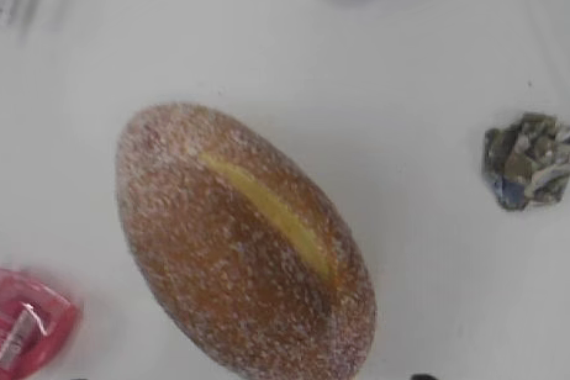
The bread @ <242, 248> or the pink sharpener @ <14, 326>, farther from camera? The pink sharpener is deeper.
